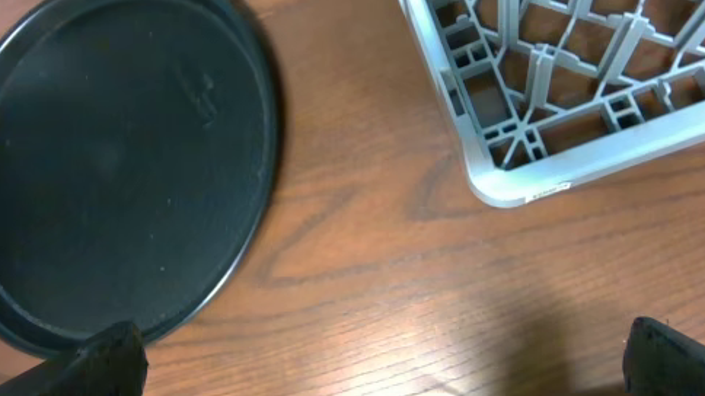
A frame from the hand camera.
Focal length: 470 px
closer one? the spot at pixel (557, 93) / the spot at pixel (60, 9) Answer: spot at pixel (557, 93)
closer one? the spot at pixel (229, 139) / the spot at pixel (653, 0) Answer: spot at pixel (653, 0)
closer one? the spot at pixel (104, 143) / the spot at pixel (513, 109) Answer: spot at pixel (513, 109)
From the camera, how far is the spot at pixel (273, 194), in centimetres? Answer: 40.0
